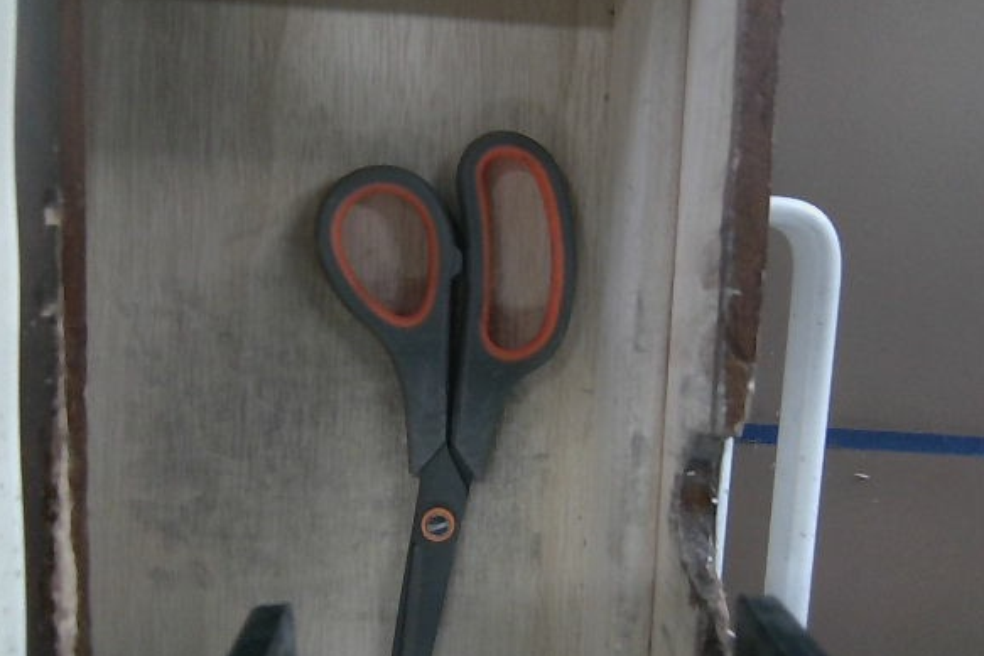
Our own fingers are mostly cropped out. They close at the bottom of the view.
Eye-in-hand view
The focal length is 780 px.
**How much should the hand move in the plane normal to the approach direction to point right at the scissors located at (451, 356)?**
left: 13 millimeters / up: 46 millimeters

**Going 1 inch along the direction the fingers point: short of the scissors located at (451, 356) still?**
yes

